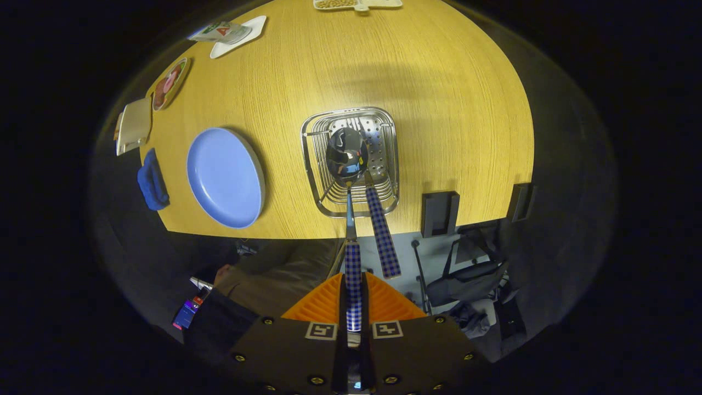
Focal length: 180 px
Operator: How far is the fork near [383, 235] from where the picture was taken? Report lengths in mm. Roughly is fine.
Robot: ~136 mm
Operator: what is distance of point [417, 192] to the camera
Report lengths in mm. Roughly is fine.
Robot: ~261 mm
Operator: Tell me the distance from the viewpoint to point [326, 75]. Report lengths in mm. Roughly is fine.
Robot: ~188 mm
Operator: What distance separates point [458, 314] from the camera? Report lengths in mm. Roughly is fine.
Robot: ~640 mm
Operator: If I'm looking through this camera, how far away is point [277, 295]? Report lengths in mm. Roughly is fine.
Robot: ~319 mm
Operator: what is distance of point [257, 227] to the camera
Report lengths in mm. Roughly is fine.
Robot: ~333 mm
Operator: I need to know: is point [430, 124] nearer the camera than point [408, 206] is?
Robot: yes
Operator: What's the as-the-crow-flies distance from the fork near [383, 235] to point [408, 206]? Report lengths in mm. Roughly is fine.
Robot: ~153 mm
